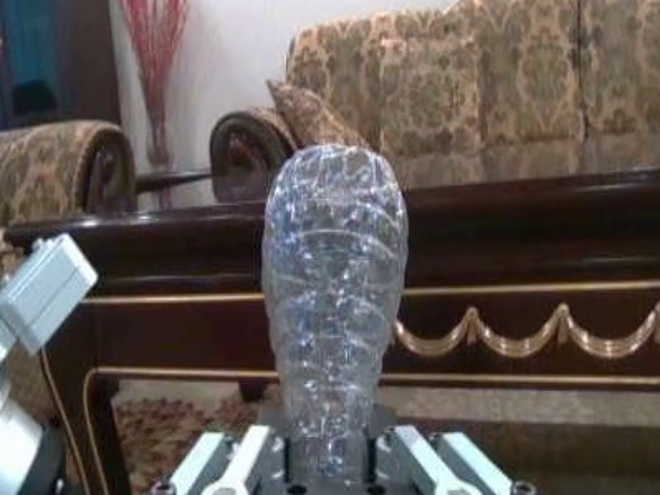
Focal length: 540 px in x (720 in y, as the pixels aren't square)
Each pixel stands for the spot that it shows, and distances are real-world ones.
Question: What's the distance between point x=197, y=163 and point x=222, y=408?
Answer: 1.63 m

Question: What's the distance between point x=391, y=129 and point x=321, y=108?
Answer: 0.31 m

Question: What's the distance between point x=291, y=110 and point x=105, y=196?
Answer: 0.75 m

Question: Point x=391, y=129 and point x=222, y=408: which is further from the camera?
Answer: point x=391, y=129

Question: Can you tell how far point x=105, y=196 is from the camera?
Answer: 1.63 m

